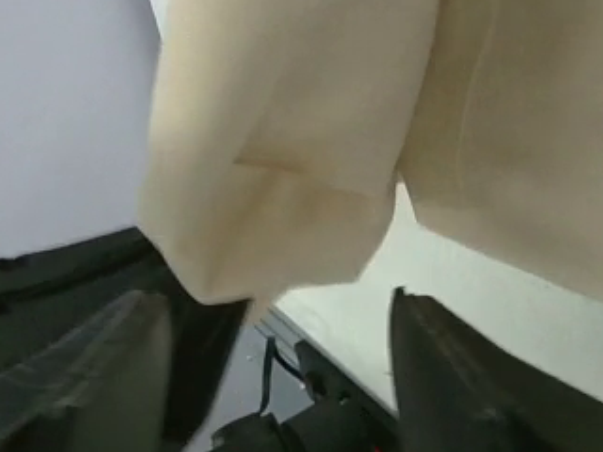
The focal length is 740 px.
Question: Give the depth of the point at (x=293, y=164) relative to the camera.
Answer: 8.3 inches

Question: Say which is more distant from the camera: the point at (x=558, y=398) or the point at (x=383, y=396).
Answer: The point at (x=383, y=396)

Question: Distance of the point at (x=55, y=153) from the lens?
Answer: 29.2 inches

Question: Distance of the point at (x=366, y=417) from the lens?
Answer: 24.2 inches

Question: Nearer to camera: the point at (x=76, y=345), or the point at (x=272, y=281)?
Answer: The point at (x=76, y=345)

